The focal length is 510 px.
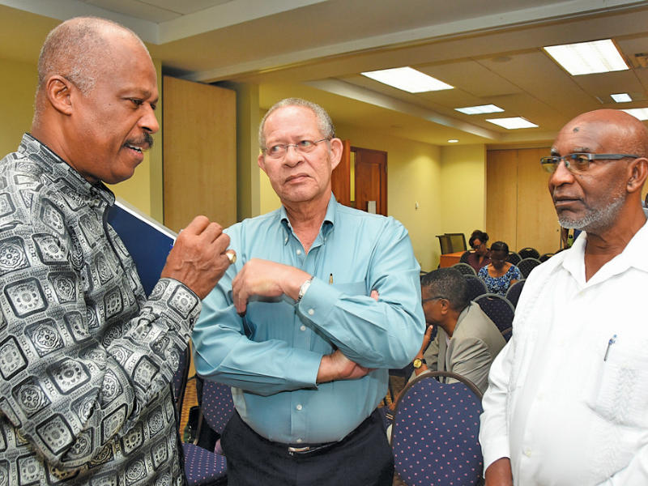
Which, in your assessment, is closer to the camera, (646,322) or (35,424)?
(35,424)

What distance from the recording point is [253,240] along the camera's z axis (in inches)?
63.5

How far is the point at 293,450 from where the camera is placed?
4.67 ft

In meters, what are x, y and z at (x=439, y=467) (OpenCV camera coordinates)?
(0.49, 0.95, 2.14)

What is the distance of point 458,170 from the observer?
47.0ft

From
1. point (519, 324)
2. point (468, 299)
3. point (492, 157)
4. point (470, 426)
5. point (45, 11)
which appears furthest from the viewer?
point (492, 157)

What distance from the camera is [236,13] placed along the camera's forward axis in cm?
476

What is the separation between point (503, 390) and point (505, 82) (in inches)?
273

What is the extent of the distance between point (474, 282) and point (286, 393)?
376 cm

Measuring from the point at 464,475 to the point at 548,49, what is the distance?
17.7 ft

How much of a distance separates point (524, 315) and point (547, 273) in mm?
160

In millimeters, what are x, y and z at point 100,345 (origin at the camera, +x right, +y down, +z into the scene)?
(-395, 181, 912)

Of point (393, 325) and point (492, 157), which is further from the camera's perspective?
point (492, 157)

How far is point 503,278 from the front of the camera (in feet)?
18.8

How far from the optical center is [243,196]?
706 cm

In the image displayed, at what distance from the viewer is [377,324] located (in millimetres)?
1276

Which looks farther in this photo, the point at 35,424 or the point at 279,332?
the point at 279,332

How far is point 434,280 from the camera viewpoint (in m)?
3.32

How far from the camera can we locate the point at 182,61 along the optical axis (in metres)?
6.05

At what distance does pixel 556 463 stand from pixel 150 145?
1.31 m

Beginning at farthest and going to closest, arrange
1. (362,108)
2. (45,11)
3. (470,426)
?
(362,108) → (45,11) → (470,426)

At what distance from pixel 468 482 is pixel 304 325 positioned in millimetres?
1155

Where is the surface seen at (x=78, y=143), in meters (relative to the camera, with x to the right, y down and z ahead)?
(-0.47, -0.19, 1.00)
